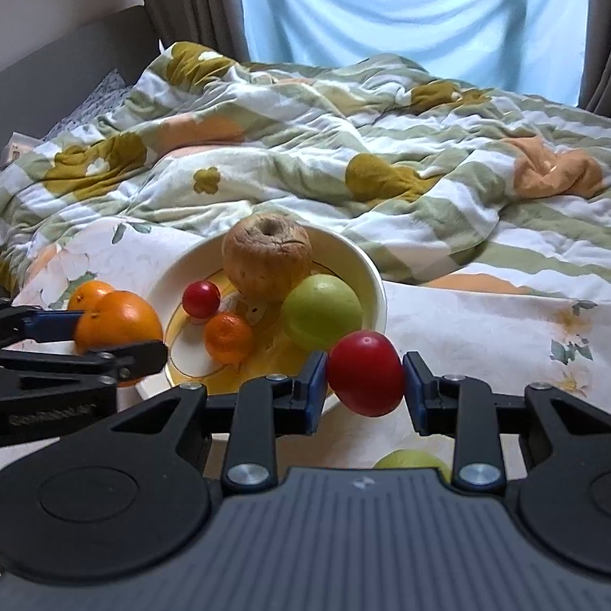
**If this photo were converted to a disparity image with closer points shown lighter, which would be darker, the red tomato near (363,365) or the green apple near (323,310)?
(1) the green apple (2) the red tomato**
(1)

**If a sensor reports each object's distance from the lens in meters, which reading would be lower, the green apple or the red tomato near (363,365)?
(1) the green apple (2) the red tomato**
(2)

